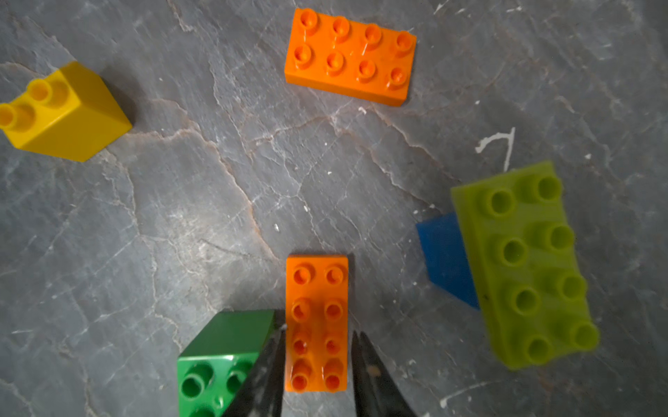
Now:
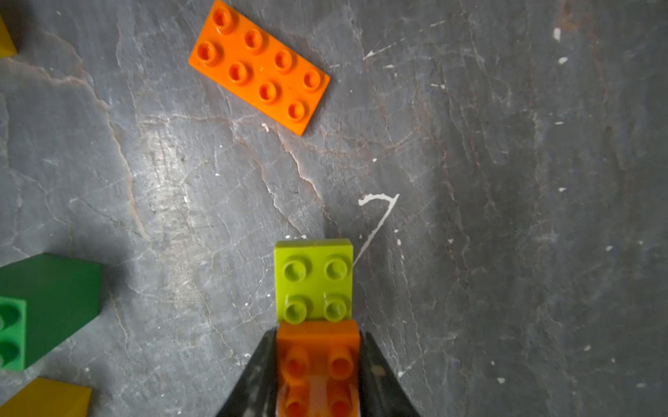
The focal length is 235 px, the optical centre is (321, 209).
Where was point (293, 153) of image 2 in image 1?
[395, 125]
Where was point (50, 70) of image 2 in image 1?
[162, 131]
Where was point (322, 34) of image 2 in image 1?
[389, 8]
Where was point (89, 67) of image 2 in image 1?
[193, 115]
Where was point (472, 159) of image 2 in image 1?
[576, 64]
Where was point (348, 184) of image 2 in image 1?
[459, 136]
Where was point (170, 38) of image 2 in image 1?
[257, 63]
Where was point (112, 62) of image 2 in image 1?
[212, 103]
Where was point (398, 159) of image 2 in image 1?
[500, 93]
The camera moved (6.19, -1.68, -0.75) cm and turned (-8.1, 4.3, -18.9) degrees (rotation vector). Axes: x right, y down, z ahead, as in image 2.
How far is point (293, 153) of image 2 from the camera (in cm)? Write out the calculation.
In image 1: (395, 125)
Lens distortion: small
With the camera's turn undone = (395, 125) rotated by (8.1, -4.3, 18.9) degrees = (409, 116)
Shift in x = 409 − 293 = 116 px
Pixels from centre = 409 − 321 = 88 px
Depth = (focal length × move right − pixels from centre × move ahead) ÷ shift = (235 × 6.19 − 88 × (-0.75)) ÷ 116 = (1454.65 − (-66)) ÷ 116 = 1520.65 ÷ 116 = 13.1 cm
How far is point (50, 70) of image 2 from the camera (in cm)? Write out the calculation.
In image 1: (162, 131)
Lens distortion: small, but non-square pixels can throw off triangulation
Depth by eye ≈ 11.6 cm
